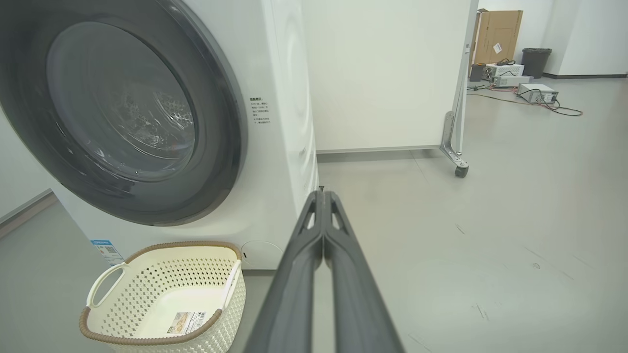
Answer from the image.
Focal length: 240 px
- How much farther away does the surface at column 491, row 26 sit than the surface at column 203, row 291? [centimetres]
- Approximately 233.5 centimeters.
- Tell me which of the surface at column 413, row 43 and the surface at column 277, row 54 sits nearer to the lens.
- The surface at column 277, row 54.
- Which has the larger distance to the camera, the surface at column 245, row 188 or the surface at column 528, row 205?
- The surface at column 528, row 205.
- Compute the depth of the surface at column 333, row 47 in camera coordinates. [centimetres]
- Approximately 97.3 centimeters.
- What's the length of the vector from the surface at column 413, row 43 to the surface at column 333, row 47? [centimetres]
- Approximately 32.0 centimeters.
